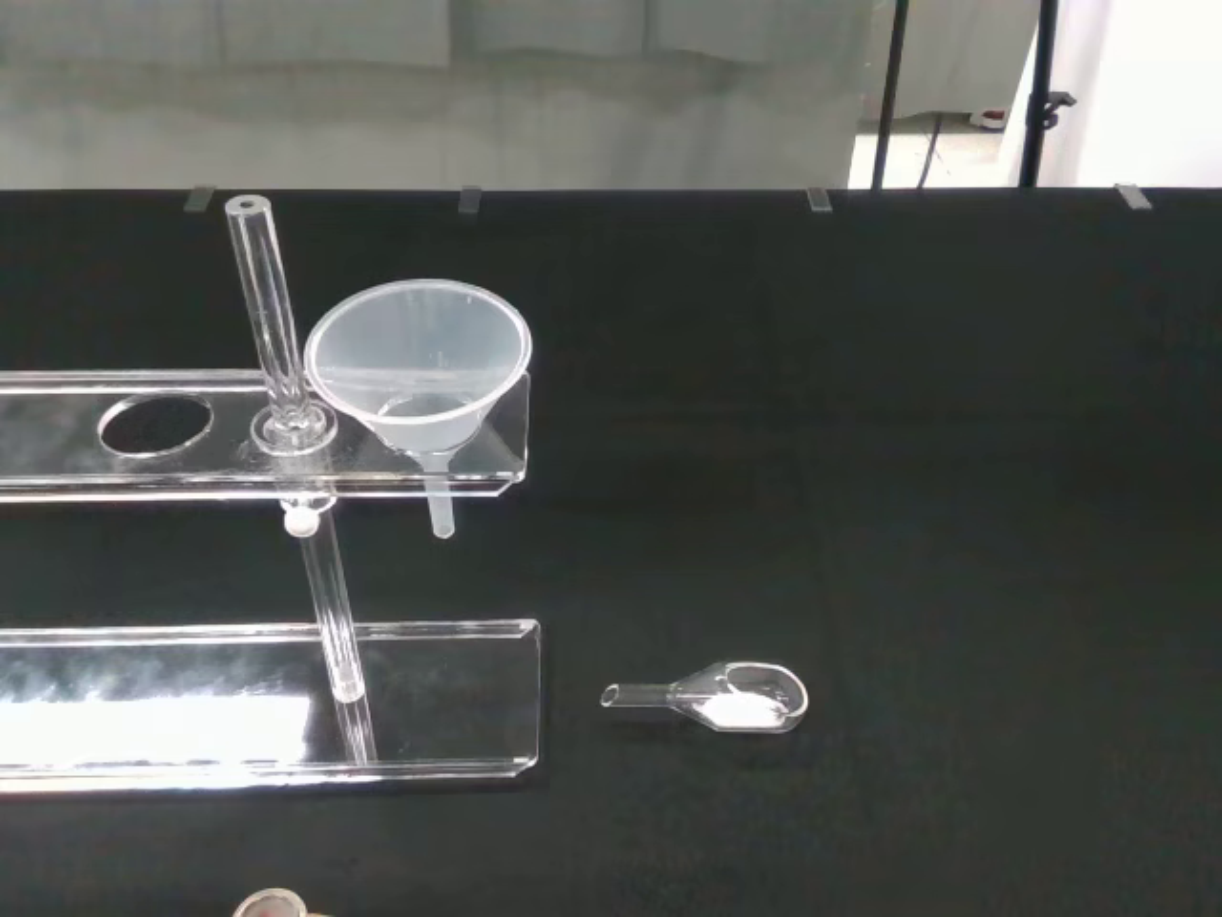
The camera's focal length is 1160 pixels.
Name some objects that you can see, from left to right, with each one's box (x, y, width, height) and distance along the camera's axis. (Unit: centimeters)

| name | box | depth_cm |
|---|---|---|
| clear acrylic rack | [0, 195, 540, 598] | 61.2 |
| clear glass tube | [225, 195, 84, 235] | 43.5 |
| clear glass tube | [300, 510, 65, 193] | 53.4 |
| translucent plastic funnel | [306, 279, 225, 258] | 51.1 |
| black metal stand | [1020, 0, 57, 187] | 131.8 |

